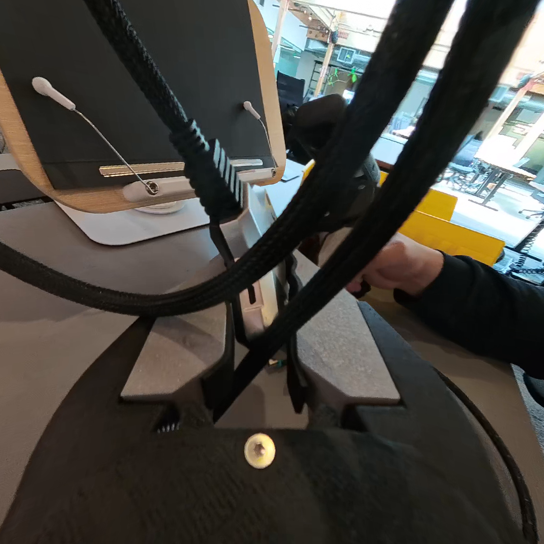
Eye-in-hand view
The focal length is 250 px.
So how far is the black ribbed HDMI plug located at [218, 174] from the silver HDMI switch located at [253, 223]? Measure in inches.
0.8
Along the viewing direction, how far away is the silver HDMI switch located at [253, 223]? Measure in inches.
3.8
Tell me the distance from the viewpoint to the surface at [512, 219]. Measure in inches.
172.9
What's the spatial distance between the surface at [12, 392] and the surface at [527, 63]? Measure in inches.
298.8
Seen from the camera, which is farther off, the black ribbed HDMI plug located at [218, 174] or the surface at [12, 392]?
surface at [12, 392]
